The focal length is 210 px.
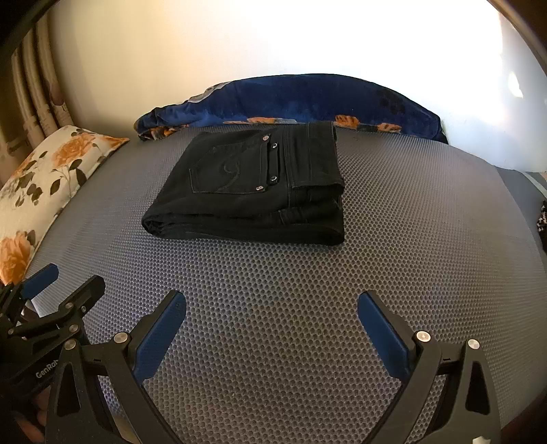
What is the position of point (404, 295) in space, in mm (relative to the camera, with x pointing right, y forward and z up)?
(136, 178, -67)

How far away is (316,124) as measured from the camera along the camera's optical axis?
28.1cm

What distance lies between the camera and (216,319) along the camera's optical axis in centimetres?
18.5

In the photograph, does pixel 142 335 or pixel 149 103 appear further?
pixel 149 103

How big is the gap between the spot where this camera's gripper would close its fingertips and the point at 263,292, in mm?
78

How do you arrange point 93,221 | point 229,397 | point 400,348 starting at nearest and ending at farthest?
point 400,348
point 229,397
point 93,221

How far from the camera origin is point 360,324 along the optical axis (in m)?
0.168

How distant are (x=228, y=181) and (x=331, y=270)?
0.172 meters

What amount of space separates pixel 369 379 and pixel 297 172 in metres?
0.243

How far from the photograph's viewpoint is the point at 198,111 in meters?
0.439

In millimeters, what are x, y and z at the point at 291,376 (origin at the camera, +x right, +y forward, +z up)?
(15, 147, -124)

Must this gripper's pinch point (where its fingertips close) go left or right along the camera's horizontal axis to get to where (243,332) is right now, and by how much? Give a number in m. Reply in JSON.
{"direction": "left", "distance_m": 0.028}

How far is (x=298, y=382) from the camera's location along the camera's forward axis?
142 mm

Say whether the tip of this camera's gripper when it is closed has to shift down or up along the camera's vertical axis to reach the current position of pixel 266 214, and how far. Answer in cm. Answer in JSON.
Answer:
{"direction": "up", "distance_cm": 5.4}

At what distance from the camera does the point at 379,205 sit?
0.857 ft

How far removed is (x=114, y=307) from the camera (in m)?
0.195

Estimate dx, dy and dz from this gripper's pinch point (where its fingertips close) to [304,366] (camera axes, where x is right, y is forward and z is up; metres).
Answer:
(0.026, 0.021, -0.079)

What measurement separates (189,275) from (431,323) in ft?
0.882

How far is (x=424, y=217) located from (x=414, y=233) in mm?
42

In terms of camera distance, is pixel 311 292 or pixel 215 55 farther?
pixel 215 55

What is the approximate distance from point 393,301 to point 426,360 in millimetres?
145

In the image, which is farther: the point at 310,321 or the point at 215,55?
the point at 215,55

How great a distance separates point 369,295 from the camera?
0.323ft

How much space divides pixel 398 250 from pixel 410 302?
64mm

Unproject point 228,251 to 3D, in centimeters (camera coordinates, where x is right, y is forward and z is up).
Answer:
(-5.1, 23.7, -2.3)

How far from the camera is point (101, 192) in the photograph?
38.0 centimetres

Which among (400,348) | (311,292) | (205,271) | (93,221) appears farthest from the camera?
(93,221)
